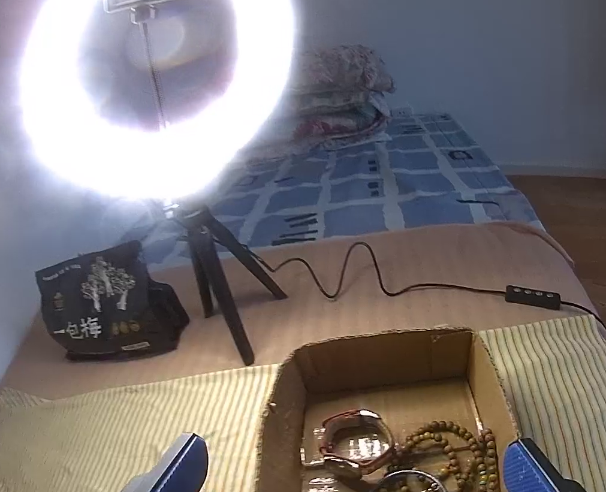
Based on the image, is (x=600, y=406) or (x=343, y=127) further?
(x=343, y=127)

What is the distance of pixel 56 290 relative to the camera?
0.469 m

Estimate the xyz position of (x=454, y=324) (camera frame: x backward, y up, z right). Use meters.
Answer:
(-0.376, -0.083, 0.166)

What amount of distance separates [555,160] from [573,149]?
113 millimetres

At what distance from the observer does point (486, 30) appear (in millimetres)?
1220

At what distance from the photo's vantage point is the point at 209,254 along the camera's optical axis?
399 millimetres

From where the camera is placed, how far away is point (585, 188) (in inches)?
51.57

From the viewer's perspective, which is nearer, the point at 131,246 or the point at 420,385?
the point at 420,385

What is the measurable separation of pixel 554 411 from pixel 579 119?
65.30 inches

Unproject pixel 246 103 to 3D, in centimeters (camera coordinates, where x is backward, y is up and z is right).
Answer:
(-32.1, 13.3, -5.4)

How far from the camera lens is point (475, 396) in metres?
0.272

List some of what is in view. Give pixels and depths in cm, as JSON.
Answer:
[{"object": "tripod", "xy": [223, 286], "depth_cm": 40.6}, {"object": "black bag", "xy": [109, 304], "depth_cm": 45.2}, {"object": "shallow cardboard box", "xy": [494, 390], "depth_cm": 23.2}, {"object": "brown-strapped watch", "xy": [358, 447], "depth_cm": 26.7}]

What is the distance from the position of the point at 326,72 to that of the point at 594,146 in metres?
1.336

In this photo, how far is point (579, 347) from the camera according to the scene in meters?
0.291

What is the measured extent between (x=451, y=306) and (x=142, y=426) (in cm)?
38.5

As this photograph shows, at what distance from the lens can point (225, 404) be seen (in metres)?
0.354

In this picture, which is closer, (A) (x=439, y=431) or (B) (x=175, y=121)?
(A) (x=439, y=431)

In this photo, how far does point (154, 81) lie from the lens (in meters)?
0.313
